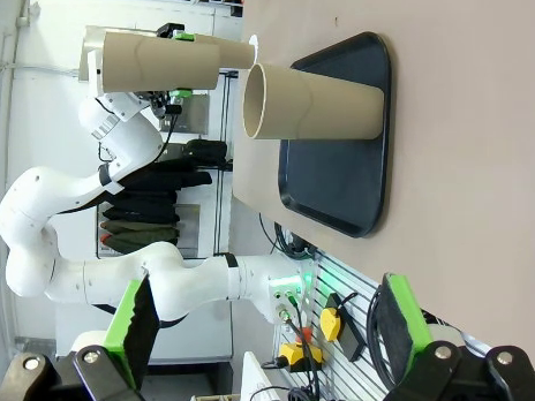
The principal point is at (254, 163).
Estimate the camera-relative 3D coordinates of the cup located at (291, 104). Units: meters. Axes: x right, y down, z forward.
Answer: [0.036, -0.066, 0.432]
